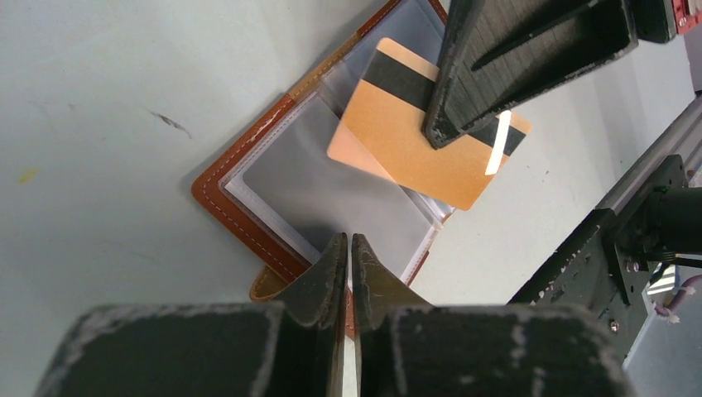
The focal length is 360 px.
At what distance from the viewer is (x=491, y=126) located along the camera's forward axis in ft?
0.535

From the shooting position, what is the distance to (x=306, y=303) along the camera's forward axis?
0.079m

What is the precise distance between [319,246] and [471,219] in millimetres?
105

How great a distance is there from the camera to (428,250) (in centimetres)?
18.6

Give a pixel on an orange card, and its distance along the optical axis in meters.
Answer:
(414, 141), 0.161 meters

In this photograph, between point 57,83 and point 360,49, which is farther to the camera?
point 360,49

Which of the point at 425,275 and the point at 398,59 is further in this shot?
the point at 425,275

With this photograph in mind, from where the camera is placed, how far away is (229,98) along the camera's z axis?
13.8 centimetres

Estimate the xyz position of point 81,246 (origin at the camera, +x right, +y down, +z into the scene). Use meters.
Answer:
(-0.085, 0.014, 0.111)

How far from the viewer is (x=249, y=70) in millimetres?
143

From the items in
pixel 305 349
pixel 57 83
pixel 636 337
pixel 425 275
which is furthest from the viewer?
pixel 636 337

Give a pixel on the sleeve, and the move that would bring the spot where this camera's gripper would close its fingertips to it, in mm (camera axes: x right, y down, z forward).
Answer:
(331, 194), offset (-8, -20, 8)

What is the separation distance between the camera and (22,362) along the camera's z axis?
0.102 metres

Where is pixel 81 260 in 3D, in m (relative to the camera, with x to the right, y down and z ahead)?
(-0.085, 0.019, 0.110)

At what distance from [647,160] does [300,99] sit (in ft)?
1.301

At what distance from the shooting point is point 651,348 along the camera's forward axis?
341 millimetres

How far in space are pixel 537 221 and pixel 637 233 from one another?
144 millimetres

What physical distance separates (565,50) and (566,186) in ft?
0.548

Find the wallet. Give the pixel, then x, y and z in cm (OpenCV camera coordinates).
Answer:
[217,207], at (-4.9, 0.3, 12.9)

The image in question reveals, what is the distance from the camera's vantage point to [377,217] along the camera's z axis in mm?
166
